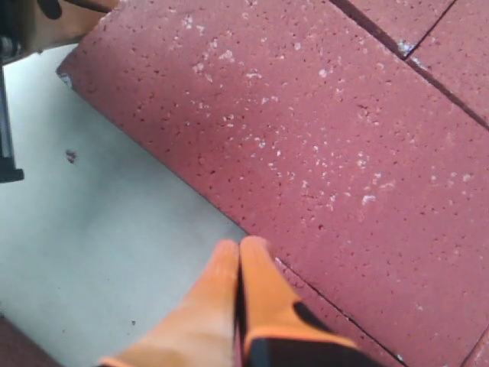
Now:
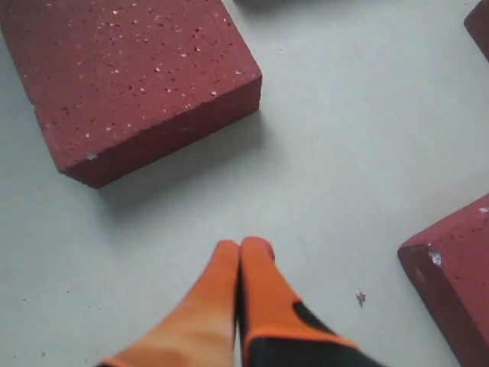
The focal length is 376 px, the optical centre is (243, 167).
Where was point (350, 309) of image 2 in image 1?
[63, 173]
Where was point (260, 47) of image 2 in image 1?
out of view
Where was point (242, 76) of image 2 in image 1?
out of view
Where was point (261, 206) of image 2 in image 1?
out of view
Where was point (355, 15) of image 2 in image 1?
out of view
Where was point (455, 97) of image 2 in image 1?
out of view
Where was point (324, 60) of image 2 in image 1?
out of view
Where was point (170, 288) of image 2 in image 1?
out of view
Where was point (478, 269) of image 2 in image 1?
[110, 77]
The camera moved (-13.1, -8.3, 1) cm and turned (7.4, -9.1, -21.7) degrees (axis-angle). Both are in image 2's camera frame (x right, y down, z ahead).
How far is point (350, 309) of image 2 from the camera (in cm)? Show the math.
Match in image 1: (63, 173)
Lens distortion: small
Corrected for the turn = (63, 173) rotated by (-7.4, 9.1, 21.7) degrees = (132, 167)
Shift in x = 132 − 350 = -218 px
Pixels from centre = 132 − 243 = -111 px
Depth = (focal length × move right − pixels from centre × move ahead) / shift = (376 × (-13.1) − (-111) × 1) / (-218) = (-4925.6 − (-111)) / (-218) = -4814.6 / (-218) = 22.1 cm
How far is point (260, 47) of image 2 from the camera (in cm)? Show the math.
Match in image 1: out of view, so can't triangulate
Depth ≈ 26.4 cm
